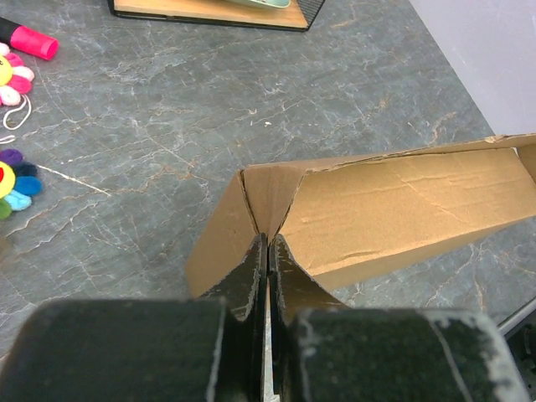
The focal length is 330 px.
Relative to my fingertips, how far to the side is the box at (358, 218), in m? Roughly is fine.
Right by 0.05m
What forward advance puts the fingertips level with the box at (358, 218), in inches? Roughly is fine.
About 1in
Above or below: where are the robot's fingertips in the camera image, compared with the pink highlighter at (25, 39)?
Below
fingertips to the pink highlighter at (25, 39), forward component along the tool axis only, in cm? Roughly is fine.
About 25cm
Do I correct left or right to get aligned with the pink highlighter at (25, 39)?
Left
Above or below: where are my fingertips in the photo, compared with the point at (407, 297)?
Above
